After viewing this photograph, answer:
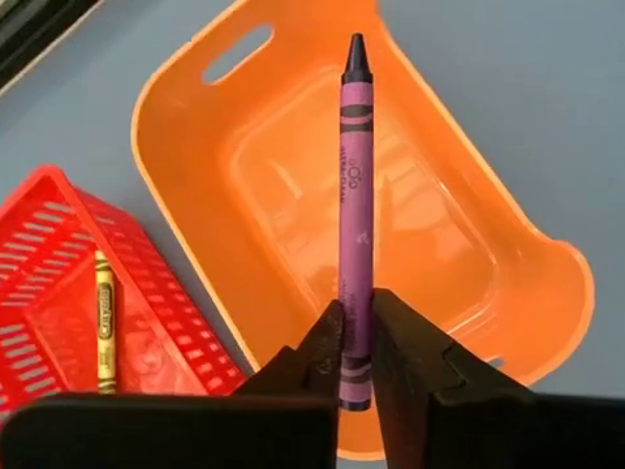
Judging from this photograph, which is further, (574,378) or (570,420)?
(574,378)

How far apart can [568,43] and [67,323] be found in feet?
0.93

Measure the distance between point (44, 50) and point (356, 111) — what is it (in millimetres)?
235

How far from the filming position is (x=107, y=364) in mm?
213

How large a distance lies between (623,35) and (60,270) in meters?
0.29

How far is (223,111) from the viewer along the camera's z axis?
18.9cm

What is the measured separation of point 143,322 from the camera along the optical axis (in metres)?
0.22

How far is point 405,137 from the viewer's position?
19.1cm

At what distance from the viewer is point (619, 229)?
0.17 m

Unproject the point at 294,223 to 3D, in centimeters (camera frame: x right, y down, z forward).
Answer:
(-0.9, -0.5, 20.1)

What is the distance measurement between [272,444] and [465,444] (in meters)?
0.02

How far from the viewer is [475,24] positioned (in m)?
0.19

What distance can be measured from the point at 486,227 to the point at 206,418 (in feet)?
0.54

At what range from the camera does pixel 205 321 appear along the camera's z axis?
0.20 meters

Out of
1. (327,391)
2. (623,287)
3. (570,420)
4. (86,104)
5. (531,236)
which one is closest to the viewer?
(570,420)

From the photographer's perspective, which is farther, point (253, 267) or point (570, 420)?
point (253, 267)

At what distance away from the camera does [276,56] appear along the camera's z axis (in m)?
0.18

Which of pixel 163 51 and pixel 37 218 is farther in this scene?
pixel 163 51

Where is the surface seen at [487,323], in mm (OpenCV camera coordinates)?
(73, 37, 178)

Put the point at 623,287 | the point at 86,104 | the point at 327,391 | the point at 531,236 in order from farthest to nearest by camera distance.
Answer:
1. the point at 86,104
2. the point at 623,287
3. the point at 531,236
4. the point at 327,391

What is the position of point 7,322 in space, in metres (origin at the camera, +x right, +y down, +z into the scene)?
(-0.166, 0.048, 0.222)

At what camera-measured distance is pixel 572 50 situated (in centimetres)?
18.2

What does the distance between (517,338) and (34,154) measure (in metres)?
0.27
